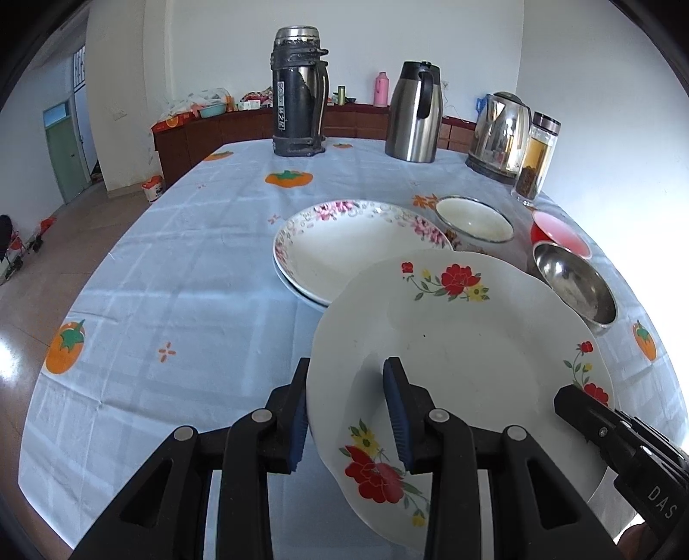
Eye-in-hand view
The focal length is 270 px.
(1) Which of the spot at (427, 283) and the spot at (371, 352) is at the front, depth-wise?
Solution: spot at (371, 352)
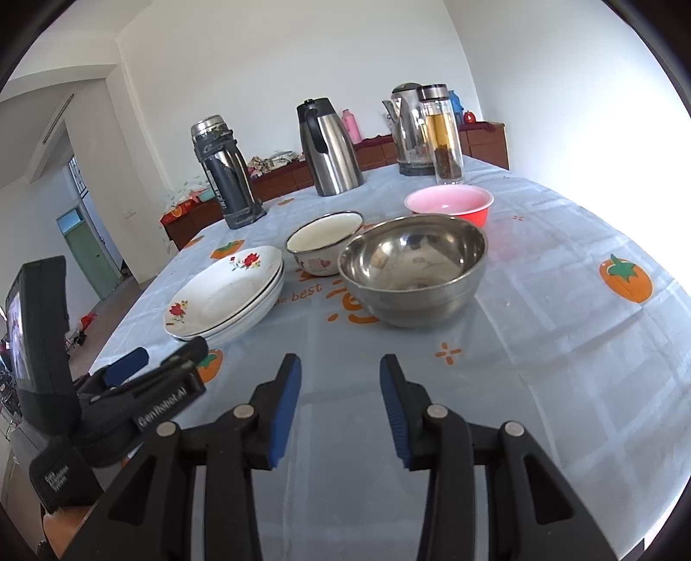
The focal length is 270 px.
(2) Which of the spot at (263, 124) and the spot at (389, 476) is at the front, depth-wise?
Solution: spot at (389, 476)
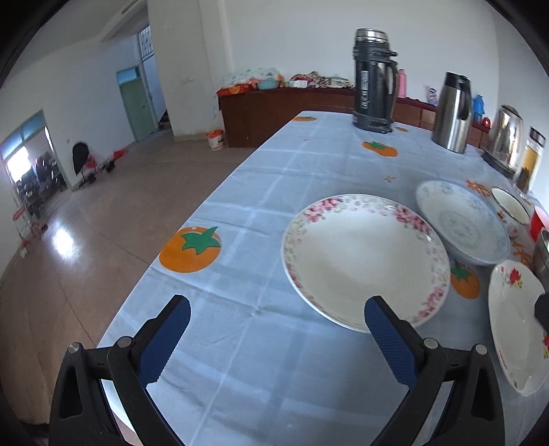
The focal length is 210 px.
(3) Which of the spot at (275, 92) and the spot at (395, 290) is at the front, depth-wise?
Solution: spot at (395, 290)
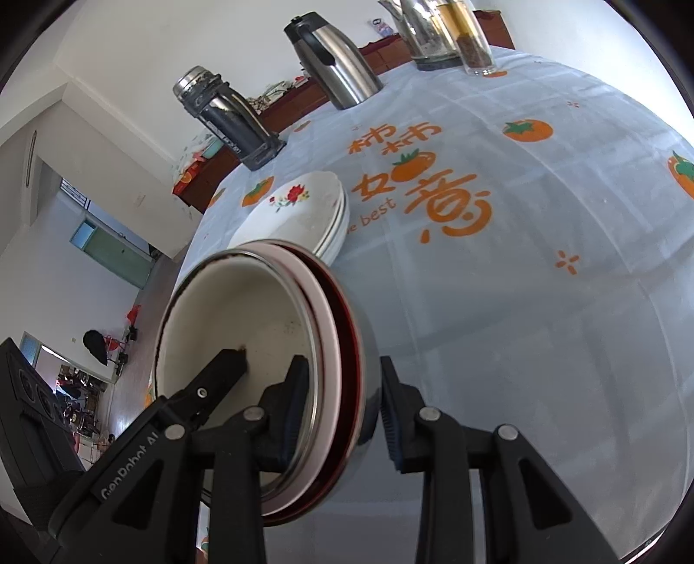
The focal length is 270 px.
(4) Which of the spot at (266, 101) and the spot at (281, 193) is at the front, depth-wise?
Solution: spot at (281, 193)
